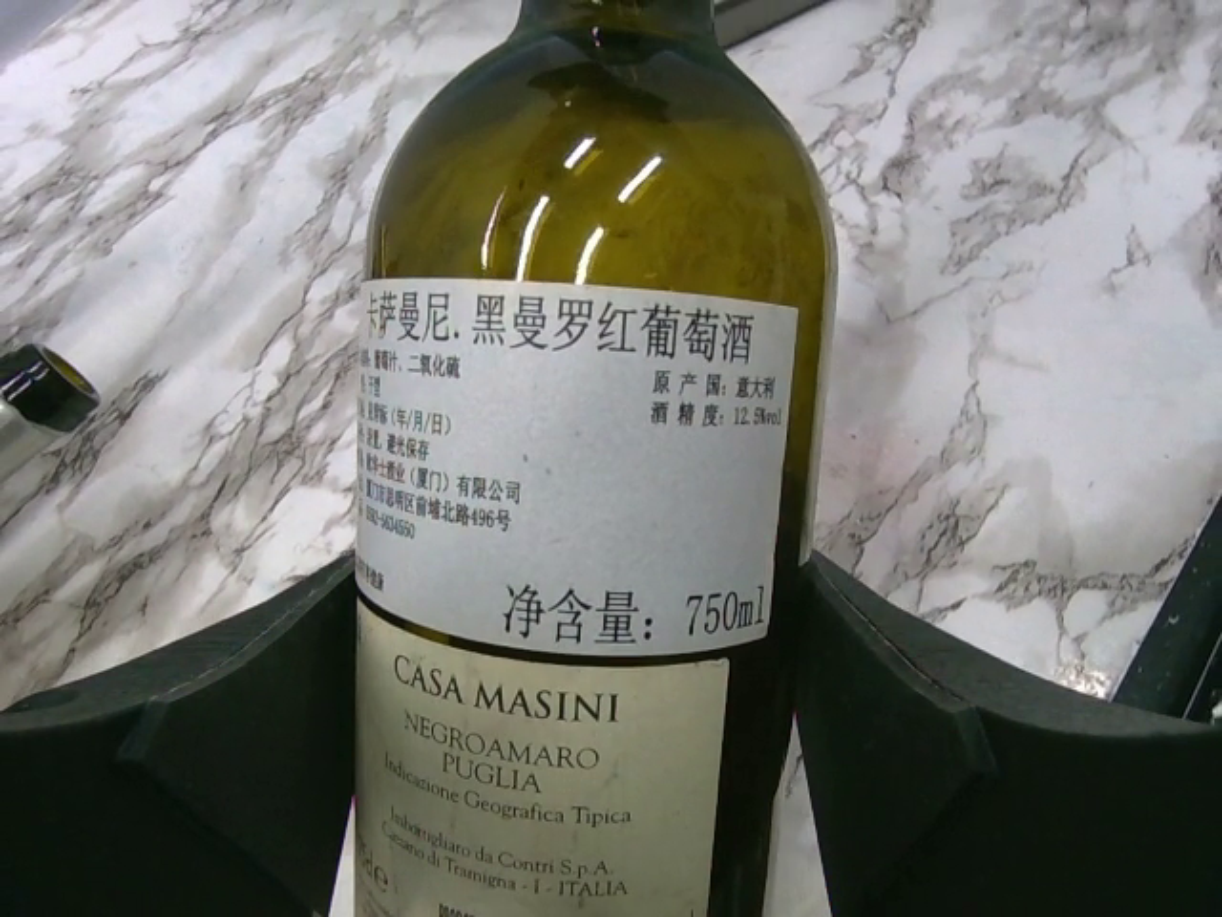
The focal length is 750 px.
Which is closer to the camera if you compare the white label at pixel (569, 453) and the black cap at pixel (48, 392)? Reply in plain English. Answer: Measured from the camera, the closer of the white label at pixel (569, 453) and the black cap at pixel (48, 392) is the white label.
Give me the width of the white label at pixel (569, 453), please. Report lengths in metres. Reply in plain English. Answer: The white label at pixel (569, 453) measures 0.059 metres across.
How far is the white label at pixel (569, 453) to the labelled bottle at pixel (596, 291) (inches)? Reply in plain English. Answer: Straight-line distance, the white label at pixel (569, 453) to the labelled bottle at pixel (596, 291): 0.8 inches.
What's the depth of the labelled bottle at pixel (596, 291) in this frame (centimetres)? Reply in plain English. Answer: The labelled bottle at pixel (596, 291) lies at roughly 8.7 centimetres from the camera.
